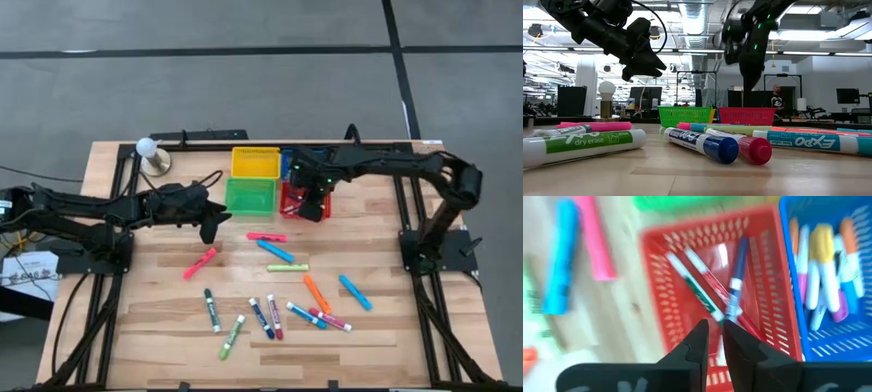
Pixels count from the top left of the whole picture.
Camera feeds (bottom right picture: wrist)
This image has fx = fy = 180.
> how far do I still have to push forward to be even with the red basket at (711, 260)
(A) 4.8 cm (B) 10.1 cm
(B)
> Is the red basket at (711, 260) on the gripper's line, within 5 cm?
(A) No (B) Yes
(B)
